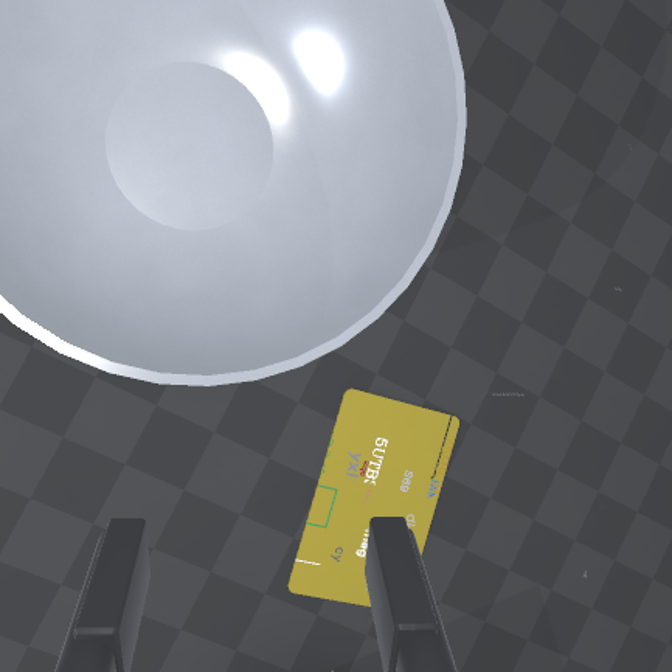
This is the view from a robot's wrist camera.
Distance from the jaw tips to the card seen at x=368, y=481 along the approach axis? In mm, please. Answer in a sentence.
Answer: The approach-axis offset between the TCP and the card seen at x=368, y=481 is 118 millimetres.
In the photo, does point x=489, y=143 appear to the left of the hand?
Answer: no
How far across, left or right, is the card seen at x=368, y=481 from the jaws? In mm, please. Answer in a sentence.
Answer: The off-center distance of the card seen at x=368, y=481 from the gripper centerline is 43 millimetres to the right.
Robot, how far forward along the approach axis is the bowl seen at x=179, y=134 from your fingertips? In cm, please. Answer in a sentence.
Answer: The axial distance from the jaws to the bowl seen at x=179, y=134 is 14.9 centimetres.
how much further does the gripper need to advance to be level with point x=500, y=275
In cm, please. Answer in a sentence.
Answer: The along-axis distance from the fingertips to point x=500, y=275 works out to 15.9 centimetres.
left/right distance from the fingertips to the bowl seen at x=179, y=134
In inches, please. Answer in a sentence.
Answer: To line the gripper up with the bowl seen at x=179, y=134, it needs to move 1.2 inches to the left.
